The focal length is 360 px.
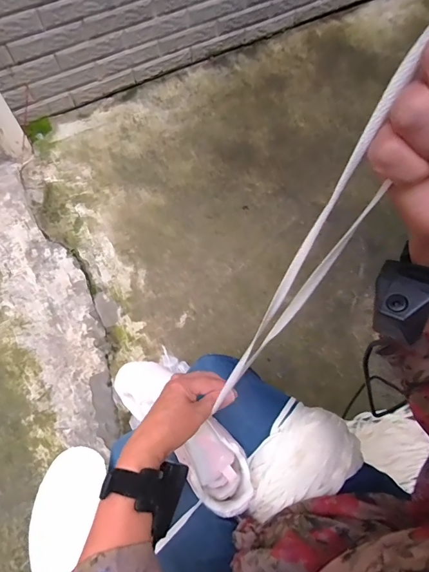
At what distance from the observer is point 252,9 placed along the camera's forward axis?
4.741 feet

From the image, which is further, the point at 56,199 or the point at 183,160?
the point at 183,160

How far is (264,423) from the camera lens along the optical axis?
0.56 meters

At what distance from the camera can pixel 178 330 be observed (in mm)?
1045

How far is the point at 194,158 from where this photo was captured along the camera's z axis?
1.34 metres

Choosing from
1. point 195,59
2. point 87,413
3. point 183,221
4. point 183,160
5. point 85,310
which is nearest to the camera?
point 87,413

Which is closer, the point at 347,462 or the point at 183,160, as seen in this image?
the point at 347,462

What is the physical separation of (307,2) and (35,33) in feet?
3.83

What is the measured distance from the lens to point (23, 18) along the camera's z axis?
108.5cm

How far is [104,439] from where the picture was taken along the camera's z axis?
3.030 feet

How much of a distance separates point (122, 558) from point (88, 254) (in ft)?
3.16

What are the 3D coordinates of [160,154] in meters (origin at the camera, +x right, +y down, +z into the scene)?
(-0.200, -0.491, 1.338)

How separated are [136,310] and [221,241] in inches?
13.92

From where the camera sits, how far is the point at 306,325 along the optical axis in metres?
1.08

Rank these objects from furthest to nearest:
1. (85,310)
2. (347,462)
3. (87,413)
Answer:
(85,310) → (87,413) → (347,462)

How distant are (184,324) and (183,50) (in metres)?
1.12

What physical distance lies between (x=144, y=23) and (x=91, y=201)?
0.67 metres

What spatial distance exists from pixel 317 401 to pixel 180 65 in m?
1.39

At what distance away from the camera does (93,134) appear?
1336 millimetres

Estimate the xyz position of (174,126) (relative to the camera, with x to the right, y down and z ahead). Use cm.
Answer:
(-15.4, -61.0, 137.3)

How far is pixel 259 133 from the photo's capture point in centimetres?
143.2

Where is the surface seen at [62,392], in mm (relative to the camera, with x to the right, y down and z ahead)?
(-408, 287, 966)

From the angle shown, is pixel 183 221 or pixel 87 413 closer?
pixel 87 413
